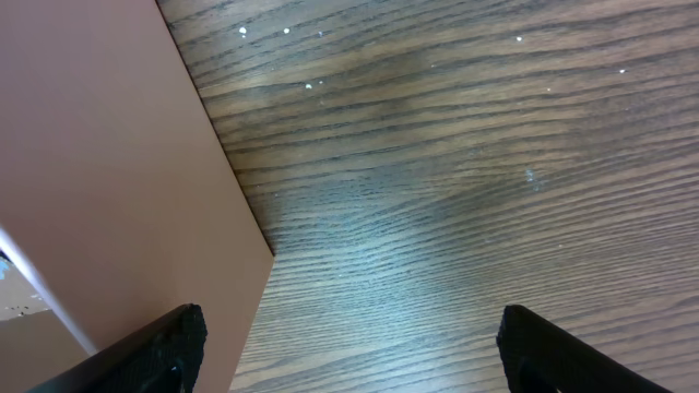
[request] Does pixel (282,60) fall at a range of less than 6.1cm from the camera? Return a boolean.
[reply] False
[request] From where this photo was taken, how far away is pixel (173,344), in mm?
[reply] 81mm.
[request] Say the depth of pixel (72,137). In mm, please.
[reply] 87mm.
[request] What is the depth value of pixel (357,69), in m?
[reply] 0.149m.
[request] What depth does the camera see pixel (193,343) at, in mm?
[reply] 91mm.
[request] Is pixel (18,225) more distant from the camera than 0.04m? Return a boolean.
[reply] True
